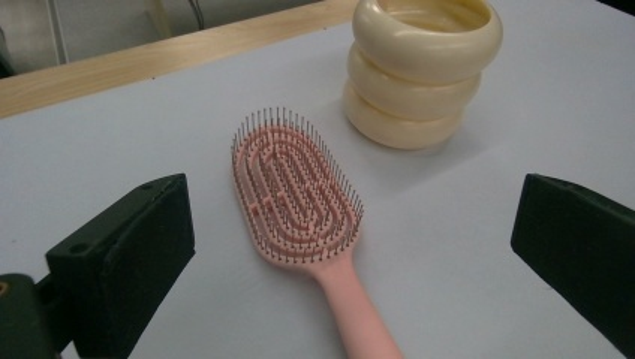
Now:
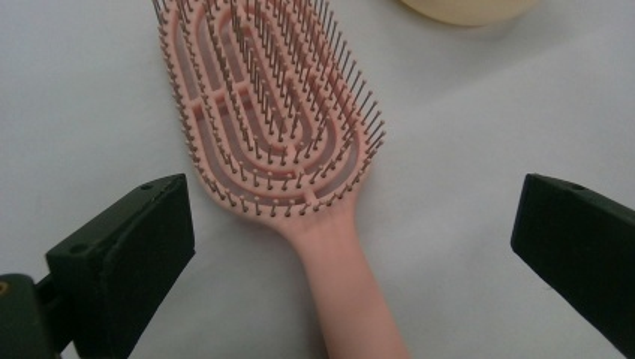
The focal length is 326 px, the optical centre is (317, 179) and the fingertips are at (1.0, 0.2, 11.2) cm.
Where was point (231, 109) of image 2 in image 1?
[274, 207]
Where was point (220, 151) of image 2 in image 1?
[270, 232]
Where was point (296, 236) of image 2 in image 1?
[318, 272]
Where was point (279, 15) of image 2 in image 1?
[299, 154]
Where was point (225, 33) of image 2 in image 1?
[268, 166]
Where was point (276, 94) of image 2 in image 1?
[300, 197]
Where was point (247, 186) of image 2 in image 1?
[287, 248]
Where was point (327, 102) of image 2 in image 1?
[330, 199]
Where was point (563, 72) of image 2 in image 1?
[482, 170]
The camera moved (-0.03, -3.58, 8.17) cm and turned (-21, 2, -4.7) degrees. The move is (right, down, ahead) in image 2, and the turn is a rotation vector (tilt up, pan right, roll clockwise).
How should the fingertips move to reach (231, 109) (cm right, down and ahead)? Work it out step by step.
Same point in image 1: (274, 207)
Lens distortion: small
With the camera's turn undone = (274, 207) rotated by (21, -2, 4.7) degrees = (263, 81)
Parallax in x = 263 - 231 = 32 px
Pixels from centre = 263 - 317 = -54 px
Depth = (focal length * move right - pixels from centre * move ahead) / parallax = (326 * (-0.03) - (-54) * 8.17) / 32 = (-9.78 - (-441.18)) / 32 = 431.4 / 32 = 13.5 cm
Right of the camera = (x - centre x) * depth / focal length = (231 - 317) * 13.5 / 326 = -3.6 cm
Down from the camera = (y - centre y) * depth / focal length = (109 - 179) * 13.5 / 326 = -2.9 cm
Offset = (right, down, depth) - fingertips = (-3.6, -2.9, 13.5) - (1.0, 0.2, 11.2) = (-4.6, -3.1, 2.3) cm
Would the fingertips close on that exact spot? no
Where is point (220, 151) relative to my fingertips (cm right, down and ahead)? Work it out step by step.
Same point in image 1: (270, 232)
Lens distortion: small
With the camera's turn undone = (270, 232) rotated by (21, -2, 4.7) degrees = (258, 107)
Parallax in y = 107 - 151 = -44 px
Pixels from centre = 107 - 179 = -72 px
Depth = (focal length * move down - pixels from centre * move ahead) / parallax = (326 * (-3.58) - (-72) * 8.17) / (-44) = (-1167.08 - (-588.24)) / (-44) = -578.84 / (-44) = 13.2 cm
Right of the camera = (x - centre x) * depth / focal length = (220 - 317) * 13.2 / 326 = -3.9 cm
Down from the camera = (y - centre y) * depth / focal length = (151 - 179) * 13.2 / 326 = -1.1 cm
Offset = (right, down, depth) - fingertips = (-3.9, -1.1, 13.2) - (1.0, 0.2, 11.2) = (-4.9, -1.3, 2.0) cm
Would the fingertips close on that exact spot? no
